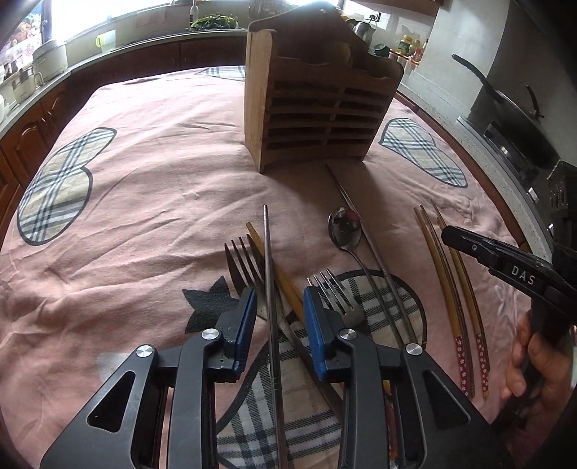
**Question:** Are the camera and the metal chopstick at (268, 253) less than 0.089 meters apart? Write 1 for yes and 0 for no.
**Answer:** 0

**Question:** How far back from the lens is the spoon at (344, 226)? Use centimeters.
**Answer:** 17.2 centimeters.

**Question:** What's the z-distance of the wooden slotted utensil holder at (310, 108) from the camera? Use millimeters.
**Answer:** 174 millimeters.

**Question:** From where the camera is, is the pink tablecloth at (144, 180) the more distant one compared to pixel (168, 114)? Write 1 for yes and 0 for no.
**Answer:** 0

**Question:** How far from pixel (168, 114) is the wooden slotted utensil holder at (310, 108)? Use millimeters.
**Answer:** 223 millimeters.

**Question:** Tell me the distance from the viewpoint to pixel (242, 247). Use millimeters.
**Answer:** 165 millimeters.

